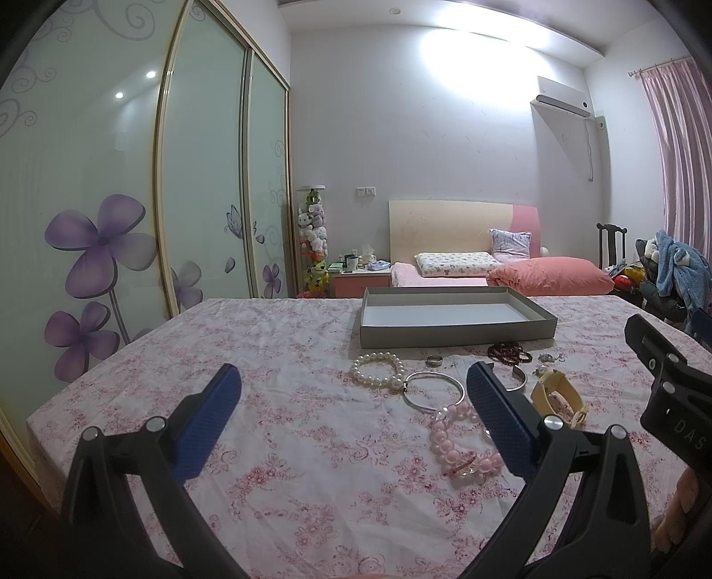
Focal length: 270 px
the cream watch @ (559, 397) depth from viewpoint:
0.233 metres
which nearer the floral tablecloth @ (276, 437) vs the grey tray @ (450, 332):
The floral tablecloth
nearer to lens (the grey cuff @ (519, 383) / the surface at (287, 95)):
The grey cuff @ (519, 383)
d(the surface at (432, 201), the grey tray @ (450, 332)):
2.115 metres
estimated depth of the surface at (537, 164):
2.080 metres
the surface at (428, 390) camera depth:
0.288 metres
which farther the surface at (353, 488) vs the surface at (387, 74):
The surface at (387, 74)
